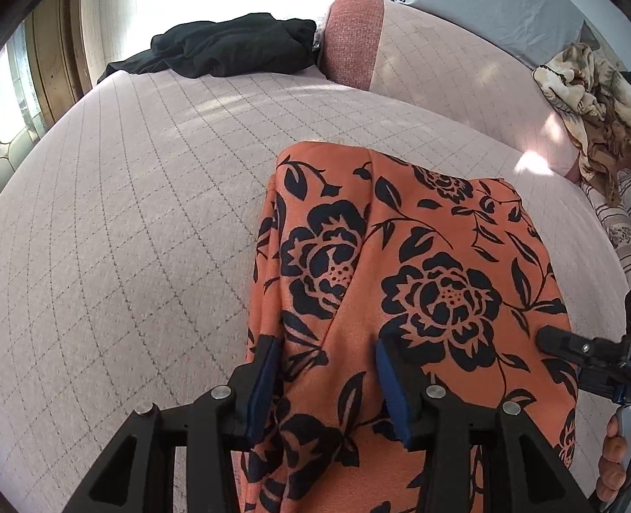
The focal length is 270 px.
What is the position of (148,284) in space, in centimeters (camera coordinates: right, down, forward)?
(-11.5, 1.7, 15.6)

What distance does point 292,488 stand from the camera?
73 millimetres

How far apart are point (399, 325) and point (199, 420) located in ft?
0.306

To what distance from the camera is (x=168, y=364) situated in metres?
0.130

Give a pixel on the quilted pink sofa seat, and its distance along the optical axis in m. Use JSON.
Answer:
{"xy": [124, 218], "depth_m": 0.183}

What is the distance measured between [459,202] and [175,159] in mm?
265

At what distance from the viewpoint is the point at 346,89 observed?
0.403 m

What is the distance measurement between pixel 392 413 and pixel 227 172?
8.87 inches

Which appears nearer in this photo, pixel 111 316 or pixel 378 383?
pixel 378 383

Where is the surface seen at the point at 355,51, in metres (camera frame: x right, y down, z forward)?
(0.070, -0.395, 0.392)

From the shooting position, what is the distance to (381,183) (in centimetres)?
16.5

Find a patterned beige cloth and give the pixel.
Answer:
[593,93]

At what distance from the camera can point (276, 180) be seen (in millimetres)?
162

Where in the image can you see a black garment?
(236, 47)

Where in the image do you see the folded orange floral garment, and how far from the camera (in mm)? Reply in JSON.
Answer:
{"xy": [417, 288], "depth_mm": 127}

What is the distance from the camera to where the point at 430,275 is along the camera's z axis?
0.132 m

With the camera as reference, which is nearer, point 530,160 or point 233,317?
point 233,317

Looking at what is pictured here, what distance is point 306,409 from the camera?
0.092m

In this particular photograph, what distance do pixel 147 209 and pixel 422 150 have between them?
1.069 feet

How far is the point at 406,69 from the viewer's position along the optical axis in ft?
1.320

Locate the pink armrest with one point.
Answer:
(352, 37)
